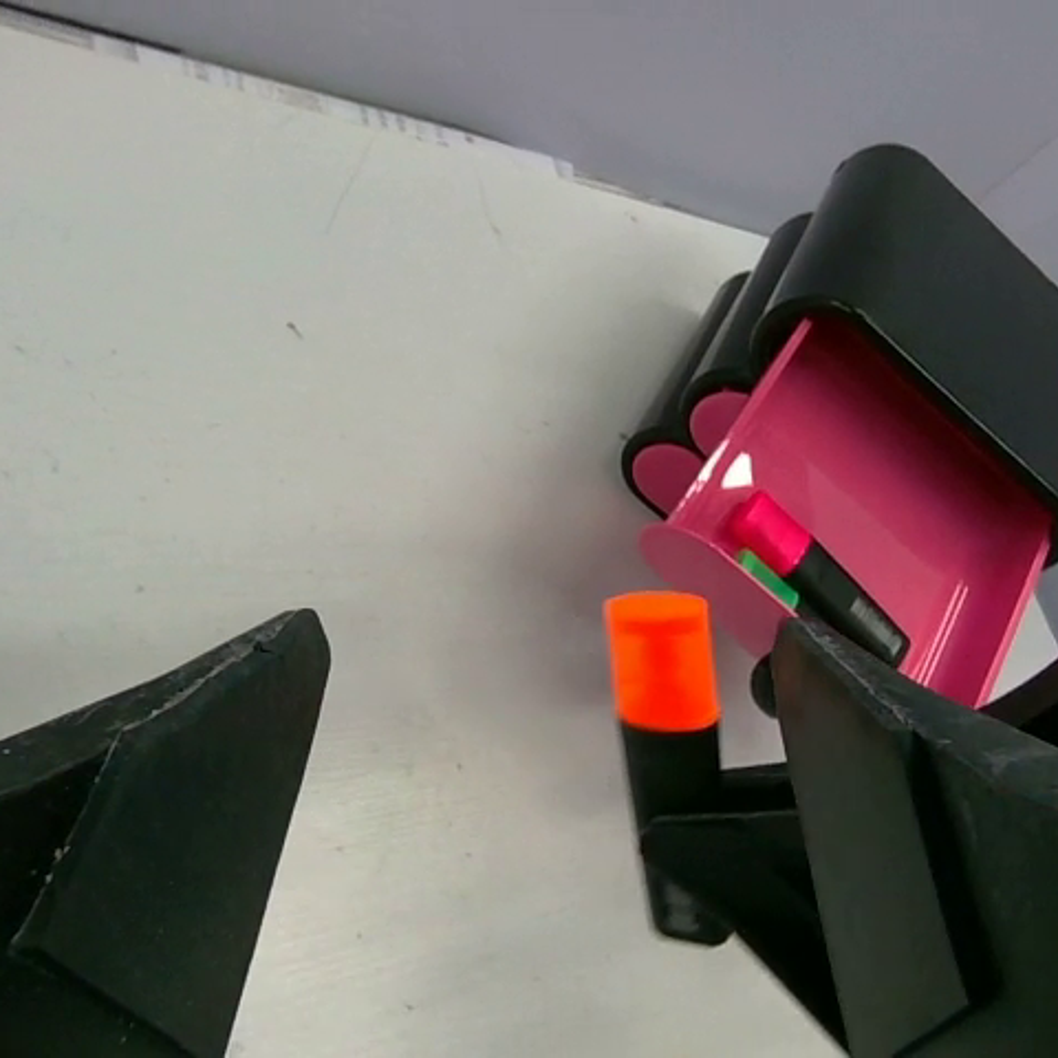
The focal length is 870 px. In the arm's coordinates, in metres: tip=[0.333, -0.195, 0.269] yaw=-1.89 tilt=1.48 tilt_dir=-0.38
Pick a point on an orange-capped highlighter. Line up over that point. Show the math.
Orange-capped highlighter: pixel (660, 629)
Where the gripper would land: (224, 881)
Error right in the image ≈ 0.051 m
Error up in the image ≈ 0.028 m
Image right, in the arm's axes = (cos(yaw), sin(yaw)) = (cos(-1.89), sin(-1.89)) = (-0.314, -0.949)
Image up, in the arm's axes = (-sin(yaw), cos(yaw)) = (0.949, -0.314)
Move = error right × image right + error up × image up = 0.051 × (-0.314, -0.949) + 0.028 × (0.949, -0.314) = (0.011, -0.057) m
New position = tip + move = (0.333, -0.195) + (0.011, -0.057) = (0.344, -0.252) m
Length of the move = √(0.011² + (-0.057)²) = 0.058 m
Already lined up (within 0.02 m)? 0.058 ≥ 0.02, so no
